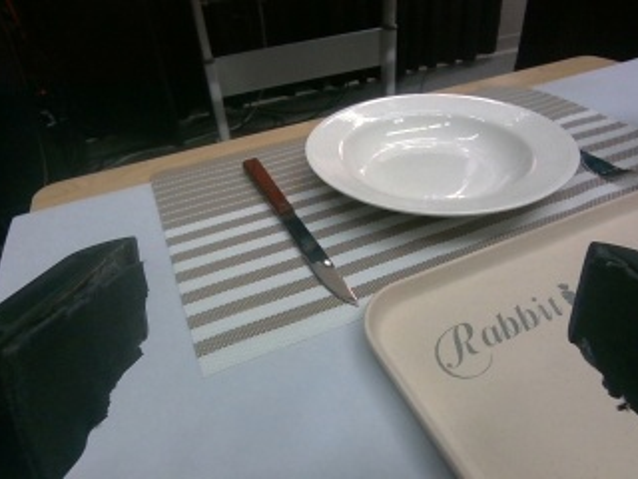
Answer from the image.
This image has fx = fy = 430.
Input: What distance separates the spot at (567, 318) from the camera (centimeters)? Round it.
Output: 24
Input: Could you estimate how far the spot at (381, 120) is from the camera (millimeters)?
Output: 416
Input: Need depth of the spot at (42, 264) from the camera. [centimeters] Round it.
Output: 32
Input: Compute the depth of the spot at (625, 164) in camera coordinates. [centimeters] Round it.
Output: 37
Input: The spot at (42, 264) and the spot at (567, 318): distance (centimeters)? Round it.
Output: 36
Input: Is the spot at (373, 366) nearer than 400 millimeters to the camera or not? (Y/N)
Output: Y
